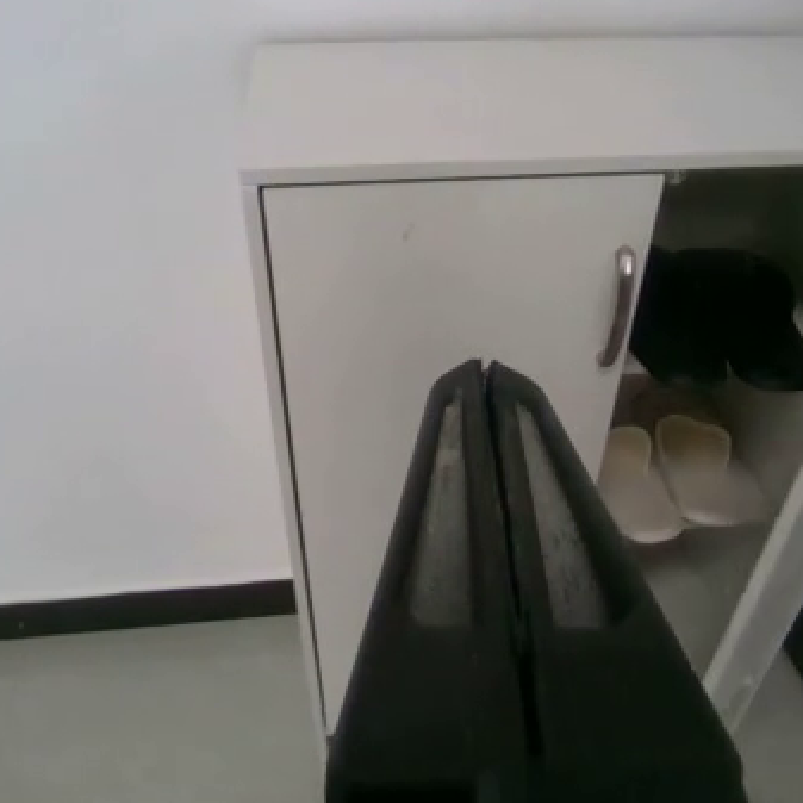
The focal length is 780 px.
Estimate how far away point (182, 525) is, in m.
1.037
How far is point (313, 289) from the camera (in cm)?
53.7
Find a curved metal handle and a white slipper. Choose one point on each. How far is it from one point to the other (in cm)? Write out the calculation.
Curved metal handle: pixel (623, 256), depth ≈ 55.7 cm
White slipper: pixel (713, 487), depth ≈ 86.1 cm
Offset in the image plane ≈ 26.3 cm
Depth offset = 86.1 - 55.7 = 30.4 cm
Total distance = √(offset in the image plane² + depth offset²) = √(26.3² + 30.4²) = 40.2 cm
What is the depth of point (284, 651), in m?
1.105
